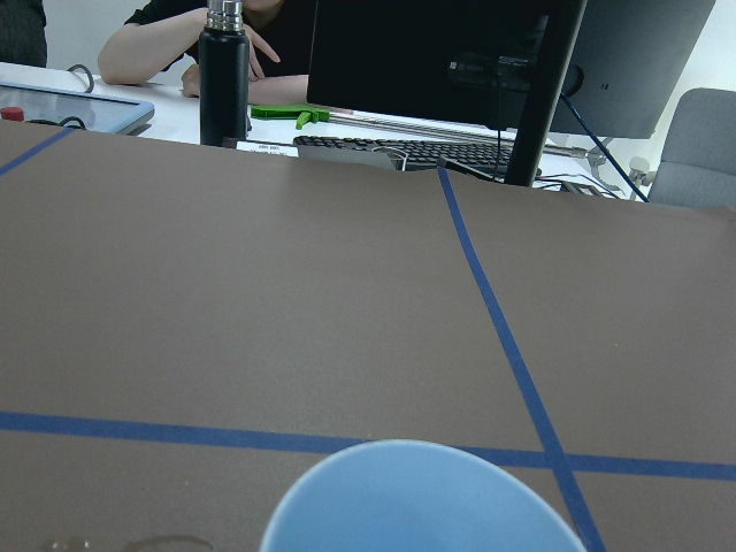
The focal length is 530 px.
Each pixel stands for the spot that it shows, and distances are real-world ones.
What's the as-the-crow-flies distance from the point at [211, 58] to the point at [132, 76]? That's roughly 45.6 centimeters.
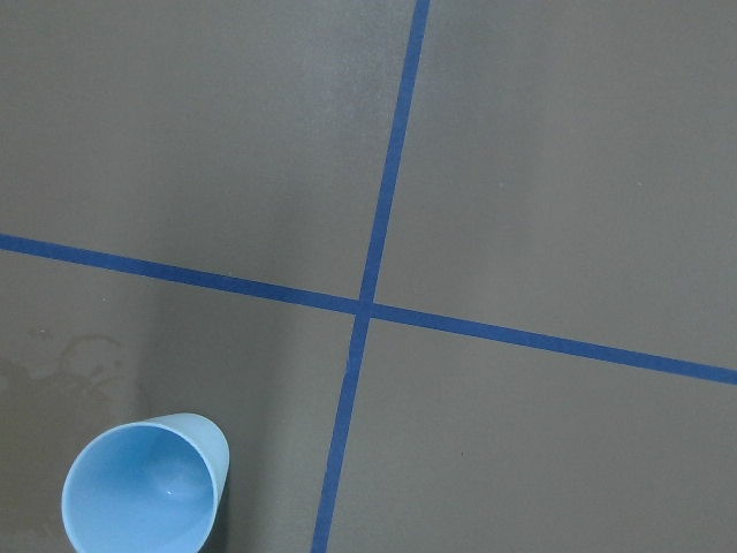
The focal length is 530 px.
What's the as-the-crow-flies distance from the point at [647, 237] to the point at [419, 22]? That's roughly 22.0 centimeters.
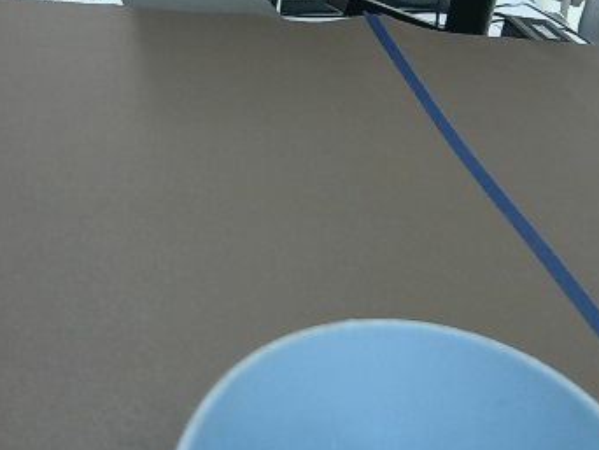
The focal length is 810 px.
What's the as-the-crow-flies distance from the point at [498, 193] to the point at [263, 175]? That's roughly 11.7 centimeters.
